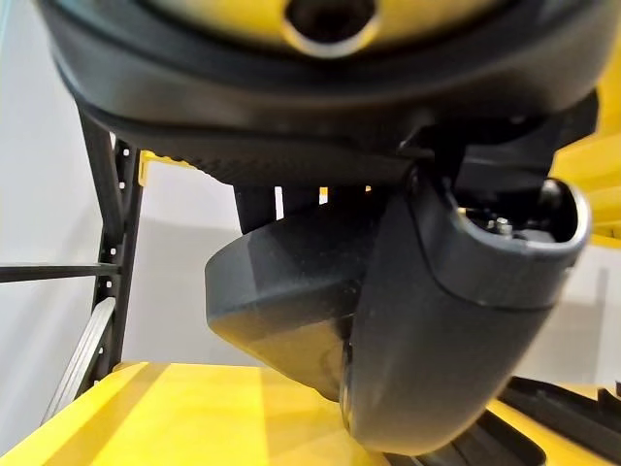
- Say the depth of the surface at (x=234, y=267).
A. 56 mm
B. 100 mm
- B
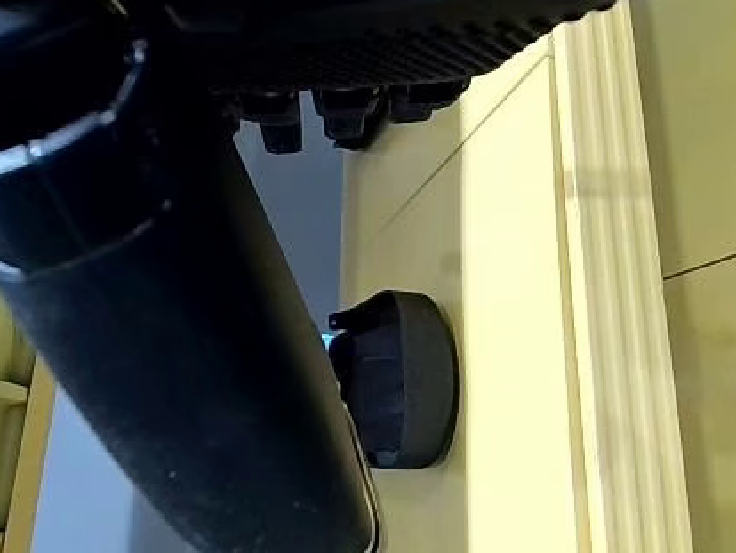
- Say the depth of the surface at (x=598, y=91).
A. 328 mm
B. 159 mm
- A
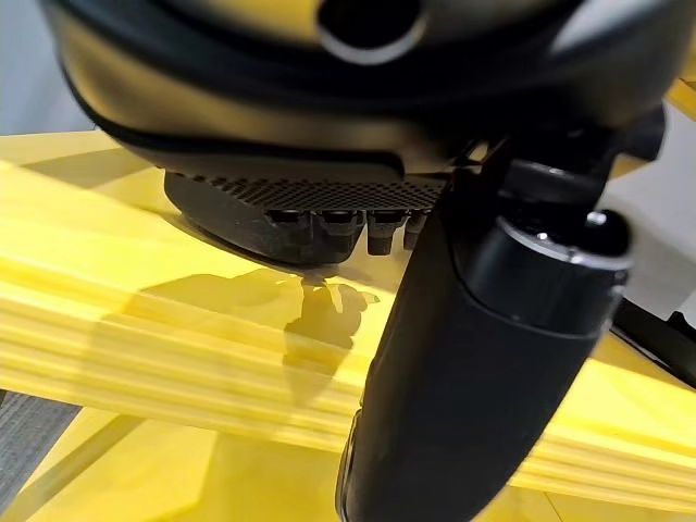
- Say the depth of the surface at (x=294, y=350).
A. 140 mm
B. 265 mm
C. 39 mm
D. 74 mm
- A
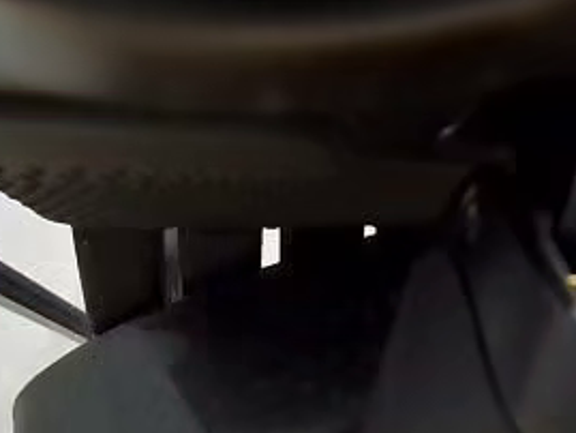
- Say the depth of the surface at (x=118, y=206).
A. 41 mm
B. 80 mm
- B
